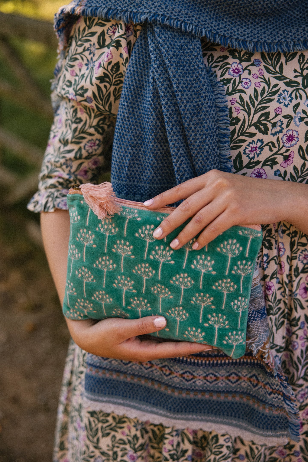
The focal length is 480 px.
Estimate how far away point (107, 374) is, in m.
0.618
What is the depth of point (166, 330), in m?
0.554
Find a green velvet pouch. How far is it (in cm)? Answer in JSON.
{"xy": [159, 275], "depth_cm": 53.0}
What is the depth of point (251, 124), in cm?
53.4
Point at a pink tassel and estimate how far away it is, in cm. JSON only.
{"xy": [100, 199], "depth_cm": 51.3}
